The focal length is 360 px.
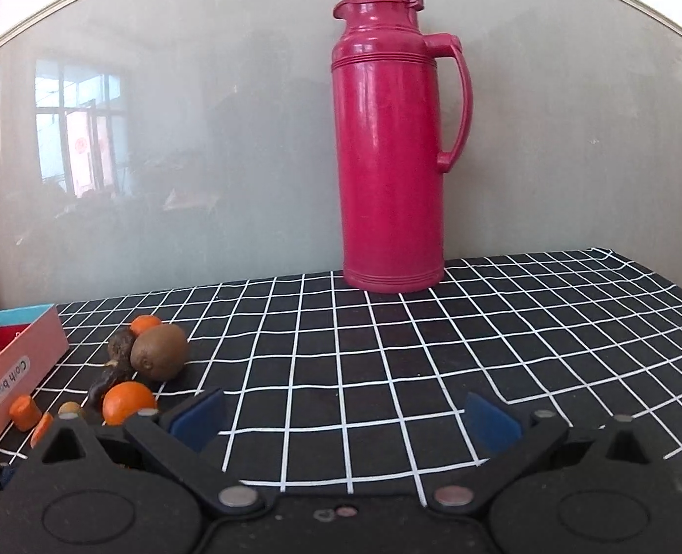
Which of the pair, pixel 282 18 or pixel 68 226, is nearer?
pixel 282 18

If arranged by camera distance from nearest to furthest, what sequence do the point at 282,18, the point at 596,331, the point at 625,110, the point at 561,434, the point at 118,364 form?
1. the point at 561,434
2. the point at 118,364
3. the point at 596,331
4. the point at 282,18
5. the point at 625,110

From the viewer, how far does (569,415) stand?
0.680 ft

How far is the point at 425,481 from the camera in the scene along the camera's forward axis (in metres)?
0.179

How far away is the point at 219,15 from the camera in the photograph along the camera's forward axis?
40.5cm

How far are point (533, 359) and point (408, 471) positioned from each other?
0.160 metres

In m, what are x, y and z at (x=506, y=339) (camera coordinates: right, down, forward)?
(0.154, 0.056, 0.312)

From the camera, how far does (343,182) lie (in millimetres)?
433

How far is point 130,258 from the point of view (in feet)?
1.664

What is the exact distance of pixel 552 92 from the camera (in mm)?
467

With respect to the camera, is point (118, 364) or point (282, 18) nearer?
point (118, 364)

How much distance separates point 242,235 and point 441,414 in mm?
384

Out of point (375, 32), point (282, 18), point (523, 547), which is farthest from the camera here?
point (282, 18)

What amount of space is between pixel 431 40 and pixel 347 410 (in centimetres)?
38.5

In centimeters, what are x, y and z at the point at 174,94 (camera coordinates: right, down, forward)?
(-23.8, -26.6, 43.8)

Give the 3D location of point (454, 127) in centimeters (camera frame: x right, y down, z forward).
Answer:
(16.0, -21.6, 47.5)

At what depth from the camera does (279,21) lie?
0.418m

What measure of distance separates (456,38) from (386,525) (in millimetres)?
434

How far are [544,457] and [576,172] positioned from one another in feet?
2.008

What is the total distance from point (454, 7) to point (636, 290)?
0.481 m

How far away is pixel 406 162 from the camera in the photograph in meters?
0.387

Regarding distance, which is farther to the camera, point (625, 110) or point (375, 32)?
point (625, 110)

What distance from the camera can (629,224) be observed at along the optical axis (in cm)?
54.7
